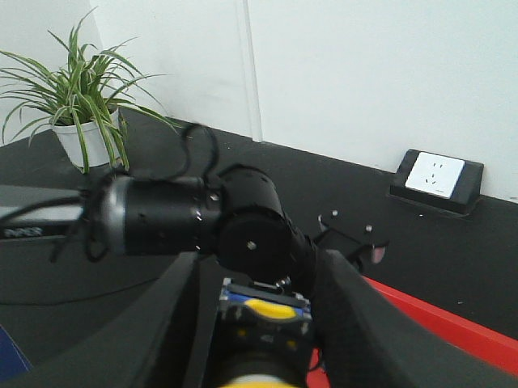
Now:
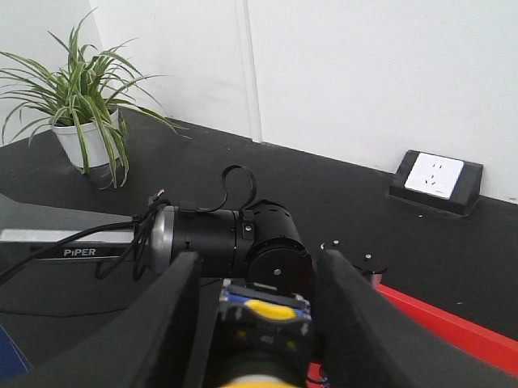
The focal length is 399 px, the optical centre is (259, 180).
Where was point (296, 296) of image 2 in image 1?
[296, 295]
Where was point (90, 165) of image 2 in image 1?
[90, 164]
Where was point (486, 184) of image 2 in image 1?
[487, 184]
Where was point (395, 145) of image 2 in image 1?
[395, 144]
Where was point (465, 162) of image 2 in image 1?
[466, 162]
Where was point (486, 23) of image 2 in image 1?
[487, 22]
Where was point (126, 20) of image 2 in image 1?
[126, 19]
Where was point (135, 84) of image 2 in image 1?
[135, 83]
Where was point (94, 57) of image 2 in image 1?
[94, 57]
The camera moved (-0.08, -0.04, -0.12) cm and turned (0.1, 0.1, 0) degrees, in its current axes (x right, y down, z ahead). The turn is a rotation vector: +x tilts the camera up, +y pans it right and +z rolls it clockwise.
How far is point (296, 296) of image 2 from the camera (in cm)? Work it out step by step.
Same point in image 1: (296, 295)
Lens distortion: small
With the camera's turn undone = (296, 295) rotated by (-0.1, -0.1, 0) degrees = (295, 296)
Shift in x = 295 - 296 = -1 px, too small to triangulate
Estimated depth ≈ 12.3 cm
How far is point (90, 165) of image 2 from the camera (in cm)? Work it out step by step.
Same point in image 1: (90, 164)
Lens distortion: small
With the camera's turn undone = (90, 164) rotated by (-0.1, -0.1, 0) degrees = (89, 165)
Shift in x = 89 - 90 = -1 px, too small to triangulate
Estimated depth ≈ 108.5 cm
